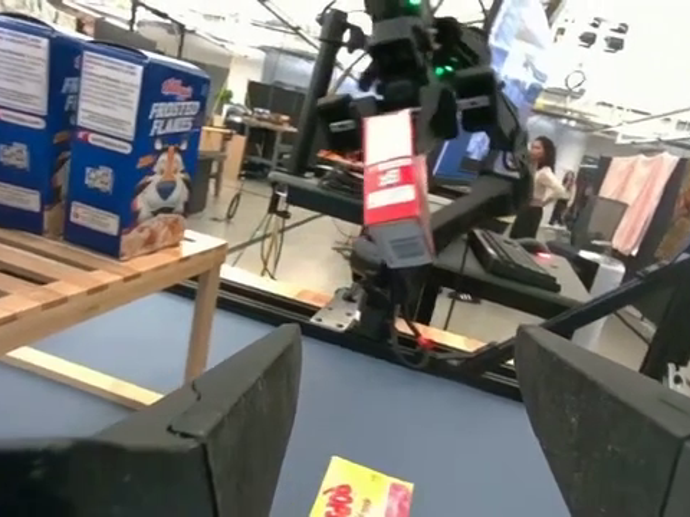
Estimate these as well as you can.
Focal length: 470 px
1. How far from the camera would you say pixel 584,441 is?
7.6 centimeters
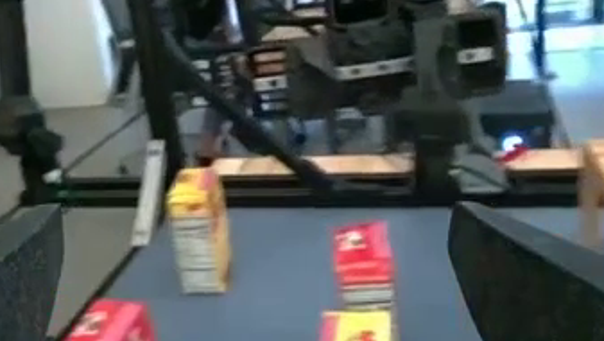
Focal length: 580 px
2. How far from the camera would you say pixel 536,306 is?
9.0 centimeters
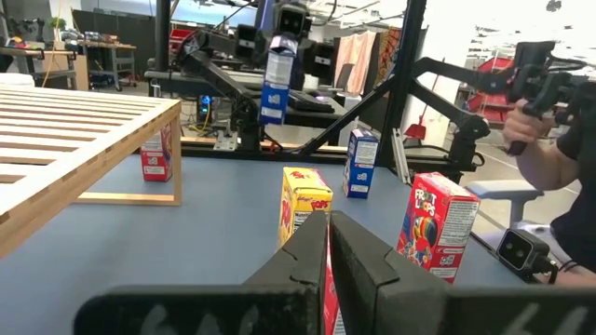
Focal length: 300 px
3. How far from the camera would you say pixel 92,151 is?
20.5 centimeters
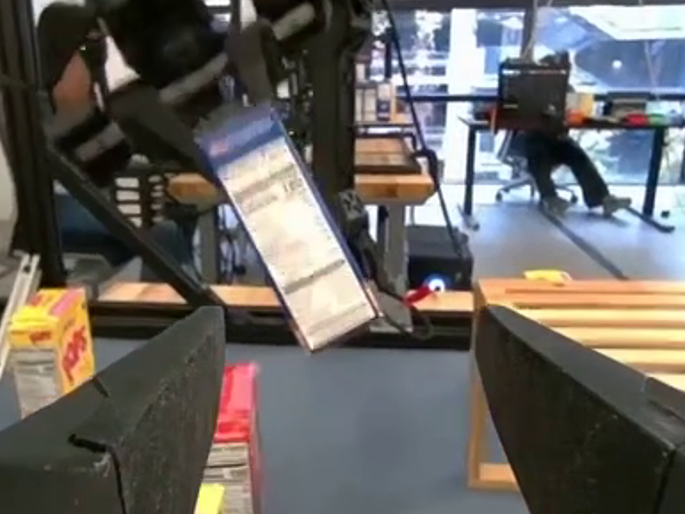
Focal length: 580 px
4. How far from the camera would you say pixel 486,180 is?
447.3 centimeters
